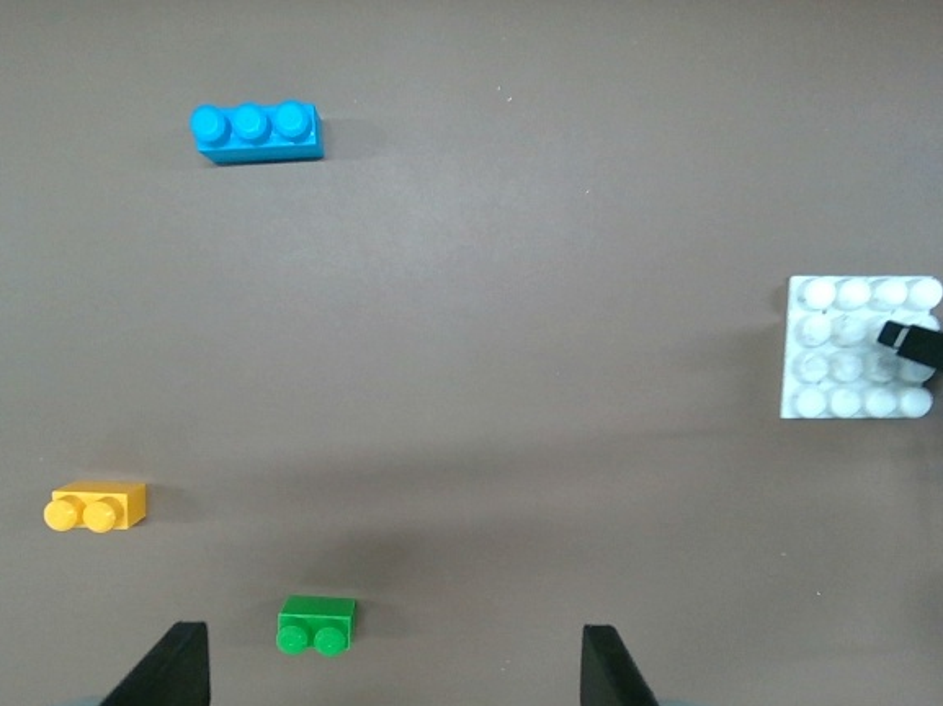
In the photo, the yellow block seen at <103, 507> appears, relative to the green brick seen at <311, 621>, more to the left.
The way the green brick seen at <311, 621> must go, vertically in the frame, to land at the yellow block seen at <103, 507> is up.
